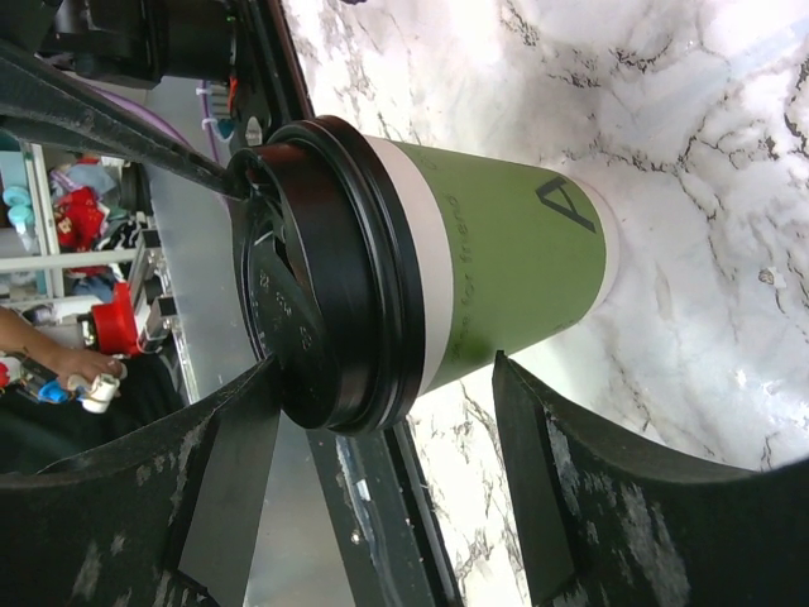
[request] How far is the round black sip lid from me, looking through this camera (meters)? A rough figure will do. Format: JSON
[reply] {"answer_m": 0.10}
[request] does the gripper need to shift right to line up with the round black sip lid
Format: JSON
[reply] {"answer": false}
